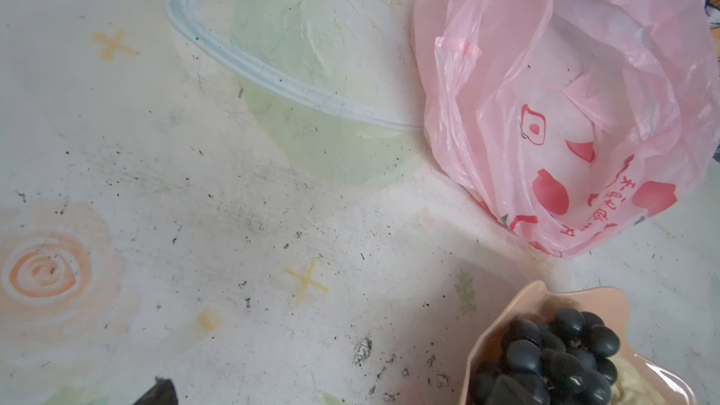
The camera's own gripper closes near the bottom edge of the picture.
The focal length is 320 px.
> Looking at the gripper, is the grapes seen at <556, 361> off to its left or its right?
right
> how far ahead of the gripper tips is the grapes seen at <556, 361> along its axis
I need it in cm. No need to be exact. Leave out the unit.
8
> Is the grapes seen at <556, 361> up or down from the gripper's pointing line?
down
